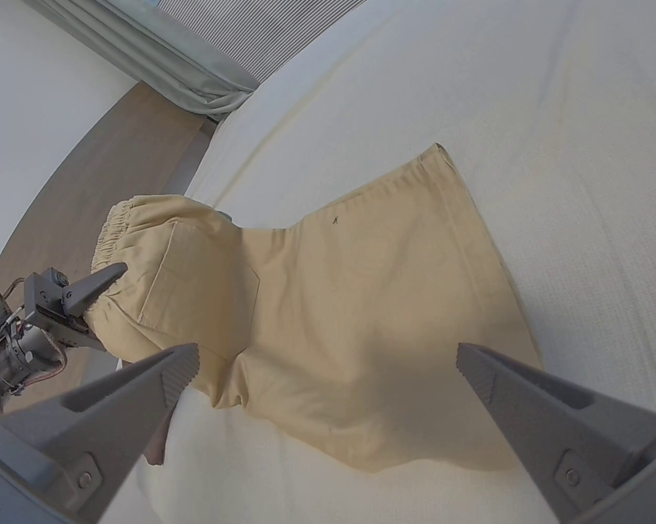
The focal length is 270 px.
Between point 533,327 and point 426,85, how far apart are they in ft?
1.00

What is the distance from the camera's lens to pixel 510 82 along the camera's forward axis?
0.20m

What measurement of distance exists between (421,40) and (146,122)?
1164 millimetres

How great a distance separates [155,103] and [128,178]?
427 millimetres

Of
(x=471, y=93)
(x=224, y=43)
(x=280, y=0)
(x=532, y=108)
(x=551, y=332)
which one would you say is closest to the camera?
(x=551, y=332)

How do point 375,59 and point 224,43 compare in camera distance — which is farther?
point 224,43

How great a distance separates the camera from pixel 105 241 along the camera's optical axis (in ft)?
0.78

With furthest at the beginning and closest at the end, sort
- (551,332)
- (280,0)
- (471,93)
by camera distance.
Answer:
(280,0)
(471,93)
(551,332)

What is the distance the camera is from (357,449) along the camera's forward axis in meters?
0.18

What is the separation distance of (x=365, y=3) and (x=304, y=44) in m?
0.41

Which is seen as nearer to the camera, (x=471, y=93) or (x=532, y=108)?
(x=532, y=108)

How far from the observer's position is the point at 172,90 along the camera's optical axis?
98.1cm

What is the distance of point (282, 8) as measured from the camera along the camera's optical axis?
84.6 centimetres

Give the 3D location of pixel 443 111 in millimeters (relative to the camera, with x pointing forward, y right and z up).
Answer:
(256, 129, 162)

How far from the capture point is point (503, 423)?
68 millimetres

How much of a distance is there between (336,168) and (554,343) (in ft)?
1.01

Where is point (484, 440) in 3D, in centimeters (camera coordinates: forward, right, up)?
(14.0, 9.3, -11.1)

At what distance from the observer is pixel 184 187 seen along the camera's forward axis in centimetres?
105.0

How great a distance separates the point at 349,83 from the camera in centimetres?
43.8

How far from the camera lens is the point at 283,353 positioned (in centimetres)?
28.0

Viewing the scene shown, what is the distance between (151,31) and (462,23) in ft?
4.03

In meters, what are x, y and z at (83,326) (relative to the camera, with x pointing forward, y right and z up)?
(0.211, -0.234, -0.073)
